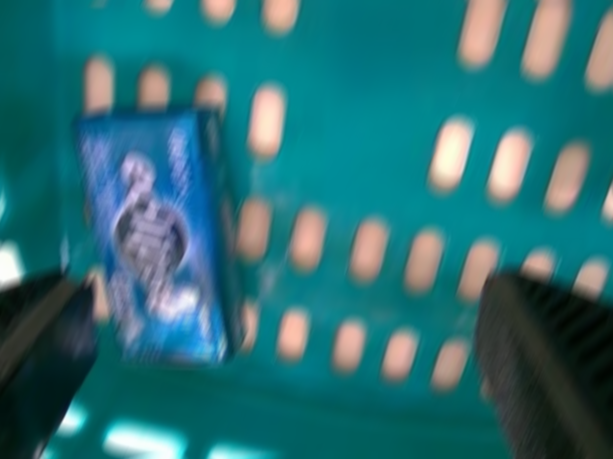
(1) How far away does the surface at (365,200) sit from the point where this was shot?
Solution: roughly 16.9 centimeters
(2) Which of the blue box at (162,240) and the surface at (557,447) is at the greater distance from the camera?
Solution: the blue box at (162,240)
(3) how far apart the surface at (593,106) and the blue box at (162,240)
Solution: roughly 13.0 centimeters
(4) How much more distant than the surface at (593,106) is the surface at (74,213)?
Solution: roughly 3.5 centimeters
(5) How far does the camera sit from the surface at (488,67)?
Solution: roughly 15.0 centimeters
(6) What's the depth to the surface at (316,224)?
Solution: roughly 17.4 centimeters
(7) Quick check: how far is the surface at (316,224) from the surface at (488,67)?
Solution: roughly 7.0 centimeters
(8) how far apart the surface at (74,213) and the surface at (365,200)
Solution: roughly 10.0 centimeters
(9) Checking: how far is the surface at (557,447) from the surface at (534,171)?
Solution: roughly 10.0 centimeters
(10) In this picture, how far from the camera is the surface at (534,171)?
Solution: roughly 15.9 centimeters
